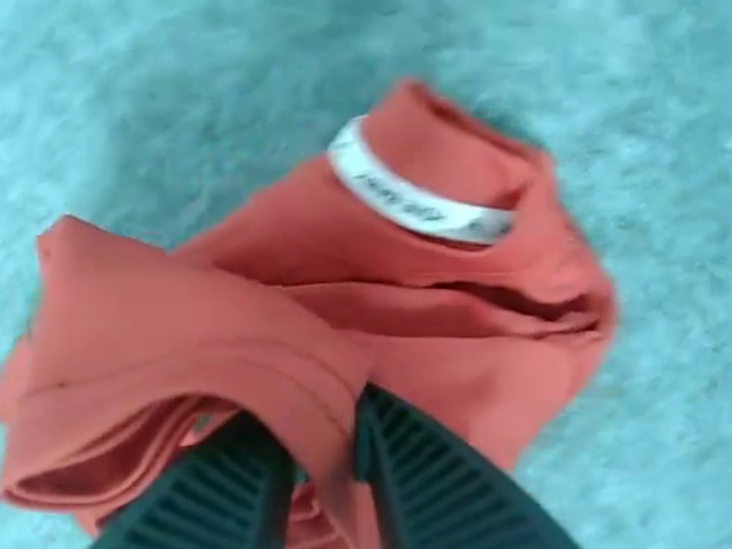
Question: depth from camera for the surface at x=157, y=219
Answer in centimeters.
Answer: 21.0 centimeters.

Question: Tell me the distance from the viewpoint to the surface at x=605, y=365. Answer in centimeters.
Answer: 20.5 centimeters.

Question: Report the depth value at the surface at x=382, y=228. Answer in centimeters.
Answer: 16.9 centimeters.

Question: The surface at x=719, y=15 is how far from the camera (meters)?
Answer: 0.192 meters.

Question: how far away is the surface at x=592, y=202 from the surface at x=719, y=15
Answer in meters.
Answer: 0.064 meters.

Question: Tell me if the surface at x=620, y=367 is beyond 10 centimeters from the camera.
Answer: Yes.

